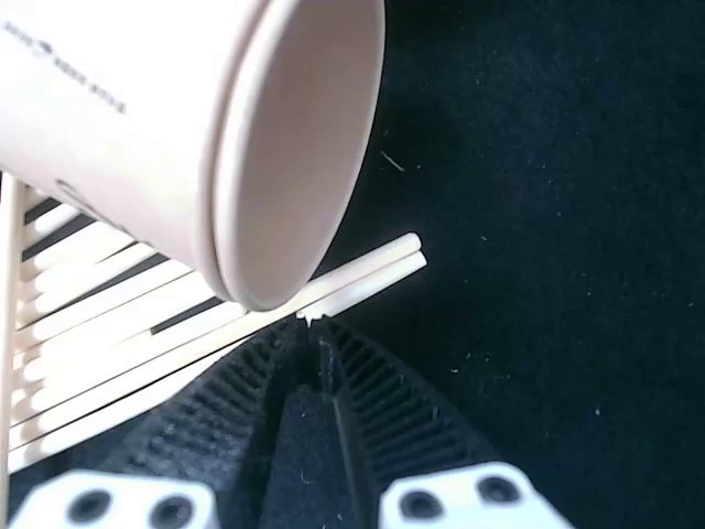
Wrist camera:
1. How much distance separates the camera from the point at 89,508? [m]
0.076 m
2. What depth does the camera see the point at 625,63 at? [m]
0.139 m
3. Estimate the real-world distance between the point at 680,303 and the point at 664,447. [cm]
3.8 cm
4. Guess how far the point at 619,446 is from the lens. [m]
0.133 m
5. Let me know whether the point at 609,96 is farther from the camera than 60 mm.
yes
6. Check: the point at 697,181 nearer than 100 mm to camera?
no
